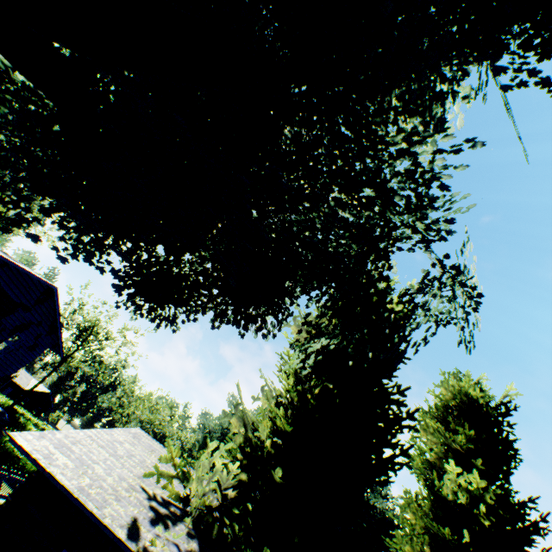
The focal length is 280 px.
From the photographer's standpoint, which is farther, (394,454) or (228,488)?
(394,454)

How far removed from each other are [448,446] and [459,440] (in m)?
0.88

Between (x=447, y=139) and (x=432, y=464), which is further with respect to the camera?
(x=432, y=464)

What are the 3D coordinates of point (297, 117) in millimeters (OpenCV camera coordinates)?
(941, -6769, 11805)

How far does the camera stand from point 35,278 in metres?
17.7

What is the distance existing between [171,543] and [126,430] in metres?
6.31

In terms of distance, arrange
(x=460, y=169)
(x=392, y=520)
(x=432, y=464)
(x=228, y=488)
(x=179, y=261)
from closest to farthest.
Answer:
(x=228, y=488) → (x=460, y=169) → (x=179, y=261) → (x=432, y=464) → (x=392, y=520)

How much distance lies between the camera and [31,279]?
18016 mm

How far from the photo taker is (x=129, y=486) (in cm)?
799

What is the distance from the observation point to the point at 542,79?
5.90 meters

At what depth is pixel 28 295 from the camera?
1831 cm

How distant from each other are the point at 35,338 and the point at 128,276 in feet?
61.2

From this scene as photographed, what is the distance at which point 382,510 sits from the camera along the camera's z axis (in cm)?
6769

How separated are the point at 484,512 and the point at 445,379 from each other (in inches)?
378

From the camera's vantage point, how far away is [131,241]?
8578 millimetres

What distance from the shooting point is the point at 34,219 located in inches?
245

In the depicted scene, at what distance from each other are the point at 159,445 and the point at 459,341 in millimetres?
13389

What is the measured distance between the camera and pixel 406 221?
10.5 metres

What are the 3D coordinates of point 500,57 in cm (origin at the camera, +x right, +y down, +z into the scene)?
(484, -471, 595)

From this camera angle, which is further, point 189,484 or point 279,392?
point 279,392

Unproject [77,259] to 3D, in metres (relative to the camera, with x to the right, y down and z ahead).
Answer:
(-4.79, -0.41, 6.65)

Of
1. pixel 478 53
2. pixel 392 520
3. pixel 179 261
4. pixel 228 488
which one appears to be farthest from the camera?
pixel 392 520

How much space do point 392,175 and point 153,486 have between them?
13.8 m
